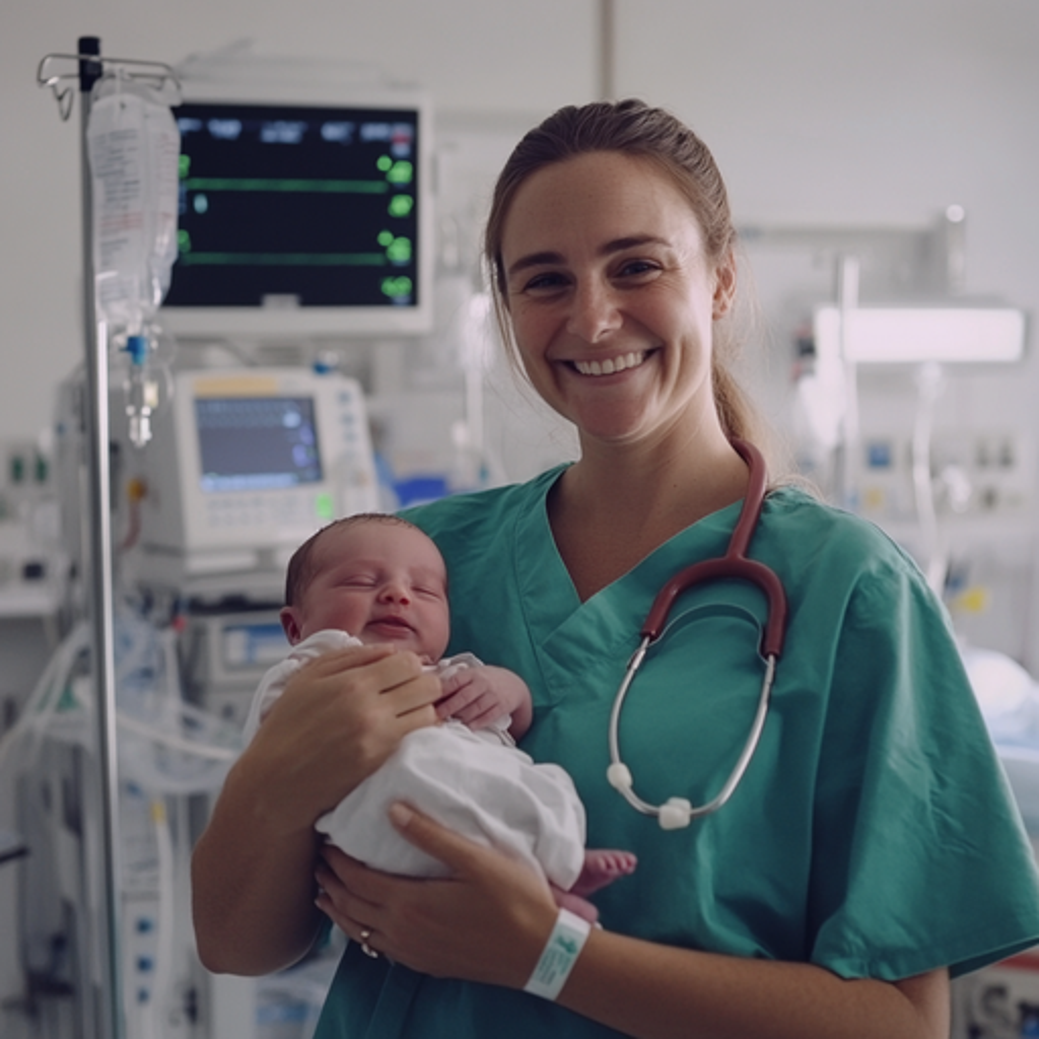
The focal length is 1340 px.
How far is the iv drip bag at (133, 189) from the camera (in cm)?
185.2
